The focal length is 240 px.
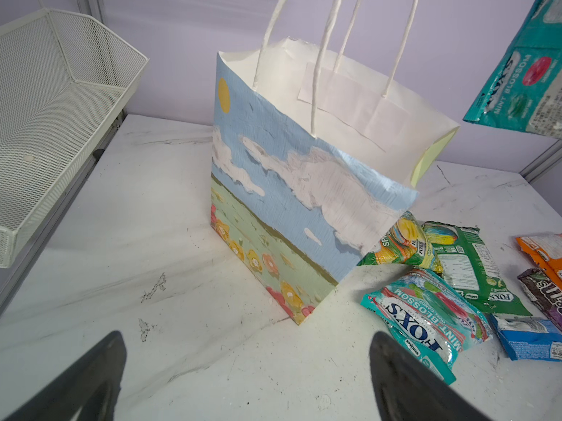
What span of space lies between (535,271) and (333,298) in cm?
39.2

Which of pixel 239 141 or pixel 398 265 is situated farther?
pixel 398 265

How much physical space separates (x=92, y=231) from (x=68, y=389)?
39.0 centimetres

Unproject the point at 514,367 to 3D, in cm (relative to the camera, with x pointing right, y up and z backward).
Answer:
(34.2, -21.8, -41.3)

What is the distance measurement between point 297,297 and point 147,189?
0.33 metres

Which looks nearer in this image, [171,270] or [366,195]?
[366,195]

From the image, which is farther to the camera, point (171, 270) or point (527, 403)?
point (527, 403)

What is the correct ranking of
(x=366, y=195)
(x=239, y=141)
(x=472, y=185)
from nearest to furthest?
(x=366, y=195), (x=239, y=141), (x=472, y=185)

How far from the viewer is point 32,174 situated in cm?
25.1

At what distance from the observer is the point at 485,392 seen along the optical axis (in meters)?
0.38

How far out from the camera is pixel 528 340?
42.2 cm

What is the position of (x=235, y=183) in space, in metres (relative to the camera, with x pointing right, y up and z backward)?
(-0.058, 0.031, -0.295)

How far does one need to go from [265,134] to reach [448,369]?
0.36 meters

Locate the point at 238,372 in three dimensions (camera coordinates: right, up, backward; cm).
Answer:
(-5.6, -19.0, -30.2)

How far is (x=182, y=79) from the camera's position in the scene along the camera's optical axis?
1.813 feet

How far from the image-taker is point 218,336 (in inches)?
12.63

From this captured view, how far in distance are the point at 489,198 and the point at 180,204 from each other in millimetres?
754

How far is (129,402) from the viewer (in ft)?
0.83

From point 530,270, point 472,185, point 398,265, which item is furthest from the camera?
point 472,185

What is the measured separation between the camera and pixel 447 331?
36.0 cm

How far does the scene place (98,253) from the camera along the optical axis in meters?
0.34

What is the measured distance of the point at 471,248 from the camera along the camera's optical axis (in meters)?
0.50

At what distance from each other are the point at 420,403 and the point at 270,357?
287 mm
